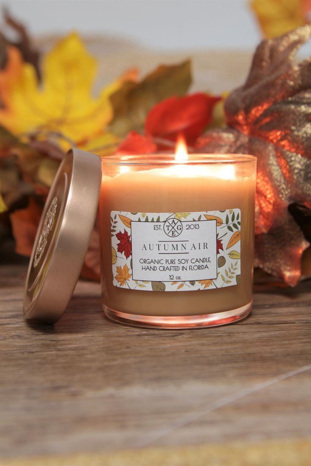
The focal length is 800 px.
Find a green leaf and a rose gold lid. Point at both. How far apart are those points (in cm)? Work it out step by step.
Green leaf: pixel (147, 96), depth ≈ 62.0 cm
Rose gold lid: pixel (62, 237), depth ≈ 42.9 cm
Offset in the image plane ≈ 11.6 cm
Depth offset = 62.0 - 42.9 = 19.1 cm
Total distance = √(offset in the image plane² + depth offset²) = √(11.6² + 19.1²) = 22.3 cm
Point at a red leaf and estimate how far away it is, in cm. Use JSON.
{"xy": [180, 116], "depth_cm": 58.3}
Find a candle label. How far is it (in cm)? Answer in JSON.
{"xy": [175, 250], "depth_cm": 44.2}
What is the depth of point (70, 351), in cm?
42.9
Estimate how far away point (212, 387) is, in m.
0.385
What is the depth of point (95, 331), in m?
0.456
